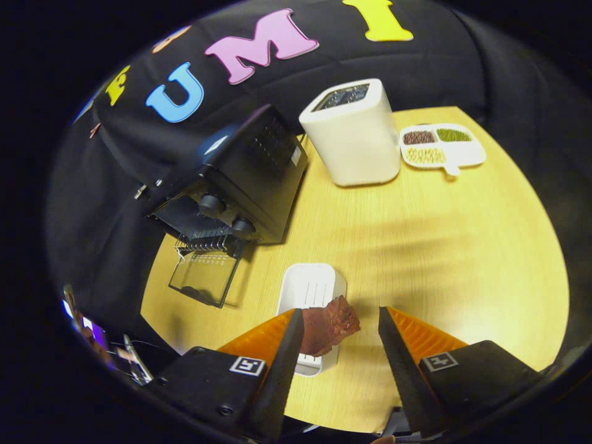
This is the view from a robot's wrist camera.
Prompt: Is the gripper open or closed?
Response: The gripper is open, with a gap between its two fingers.

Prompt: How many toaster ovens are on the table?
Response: There is one toaster oven on the table.

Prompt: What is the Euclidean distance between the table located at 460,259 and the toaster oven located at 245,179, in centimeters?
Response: 31.5

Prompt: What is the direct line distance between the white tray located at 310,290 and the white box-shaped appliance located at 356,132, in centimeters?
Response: 25.4

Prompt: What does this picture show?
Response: A two-fingered gripper reaches over a light wooden table toward a brown item at a white tray, with an open black toaster oven, a white box-shaped container and a divided dish of colorful bits nearby.

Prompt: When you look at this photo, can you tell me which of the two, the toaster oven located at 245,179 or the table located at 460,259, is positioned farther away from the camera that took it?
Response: toaster oven

